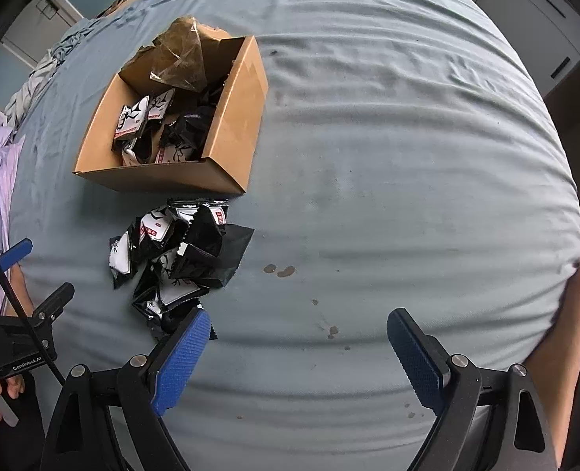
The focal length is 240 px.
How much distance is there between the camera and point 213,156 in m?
0.141

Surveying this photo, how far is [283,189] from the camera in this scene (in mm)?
209

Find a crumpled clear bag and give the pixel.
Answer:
(181, 62)

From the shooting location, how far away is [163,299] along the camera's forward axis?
18.9cm

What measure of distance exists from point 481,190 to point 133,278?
1.194 feet

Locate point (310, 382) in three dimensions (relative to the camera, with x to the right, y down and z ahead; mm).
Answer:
(17, 125, 182)

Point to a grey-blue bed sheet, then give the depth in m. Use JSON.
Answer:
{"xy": [378, 175], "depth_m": 0.198}

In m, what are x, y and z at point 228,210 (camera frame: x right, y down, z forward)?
(-0.055, -0.022, 0.214)

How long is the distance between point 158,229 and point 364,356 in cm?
20.6

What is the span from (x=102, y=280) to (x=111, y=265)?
59 millimetres

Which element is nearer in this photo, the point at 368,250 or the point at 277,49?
the point at 368,250

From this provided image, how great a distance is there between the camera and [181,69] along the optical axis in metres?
0.178

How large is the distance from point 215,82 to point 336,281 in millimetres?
223

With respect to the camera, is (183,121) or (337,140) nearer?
(183,121)

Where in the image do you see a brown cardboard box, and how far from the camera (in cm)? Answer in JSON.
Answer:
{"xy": [236, 135], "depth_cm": 17.0}

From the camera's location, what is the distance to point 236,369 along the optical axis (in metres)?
0.192

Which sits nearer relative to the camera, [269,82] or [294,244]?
[294,244]

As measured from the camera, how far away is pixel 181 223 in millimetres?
190

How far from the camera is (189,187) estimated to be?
202 mm

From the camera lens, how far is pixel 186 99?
23.4cm
